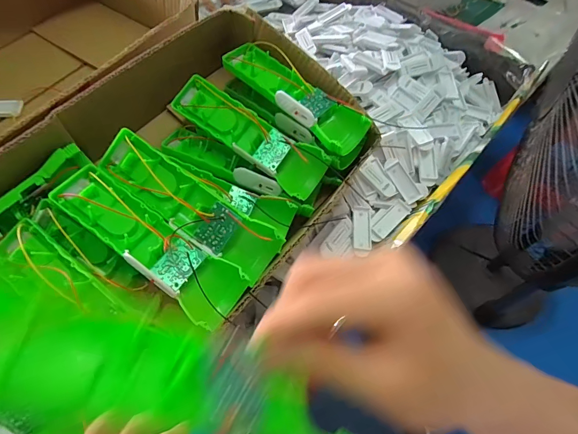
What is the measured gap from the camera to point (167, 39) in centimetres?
33.2

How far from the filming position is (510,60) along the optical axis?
501 mm

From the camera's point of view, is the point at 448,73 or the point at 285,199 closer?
the point at 285,199

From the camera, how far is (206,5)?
1.993ft

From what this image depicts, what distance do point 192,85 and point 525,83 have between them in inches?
17.31

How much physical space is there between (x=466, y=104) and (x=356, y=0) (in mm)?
285

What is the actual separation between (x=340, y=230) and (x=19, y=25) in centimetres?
47.9

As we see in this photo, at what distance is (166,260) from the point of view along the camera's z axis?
0.853 feet

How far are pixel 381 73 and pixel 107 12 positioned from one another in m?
0.391

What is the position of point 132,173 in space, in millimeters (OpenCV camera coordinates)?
(-132, -37, 294)

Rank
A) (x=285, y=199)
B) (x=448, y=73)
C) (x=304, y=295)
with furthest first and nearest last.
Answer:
1. (x=448, y=73)
2. (x=285, y=199)
3. (x=304, y=295)

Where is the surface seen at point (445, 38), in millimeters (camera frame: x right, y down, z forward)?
(231, -264, 538)

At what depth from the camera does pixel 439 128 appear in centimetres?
46.0

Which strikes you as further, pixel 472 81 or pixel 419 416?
pixel 472 81

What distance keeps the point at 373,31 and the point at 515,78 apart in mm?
203

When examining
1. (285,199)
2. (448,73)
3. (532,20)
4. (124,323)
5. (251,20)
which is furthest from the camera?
(532,20)

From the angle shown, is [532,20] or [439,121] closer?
[439,121]

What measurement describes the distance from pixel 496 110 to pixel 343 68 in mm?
224

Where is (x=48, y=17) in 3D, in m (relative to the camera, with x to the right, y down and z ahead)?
(-0.323, -0.266, 0.461)

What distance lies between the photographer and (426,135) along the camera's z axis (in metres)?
0.435

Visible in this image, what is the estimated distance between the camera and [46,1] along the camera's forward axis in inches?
17.80

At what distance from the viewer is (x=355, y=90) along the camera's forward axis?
1.561 ft

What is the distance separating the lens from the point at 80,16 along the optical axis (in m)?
0.477
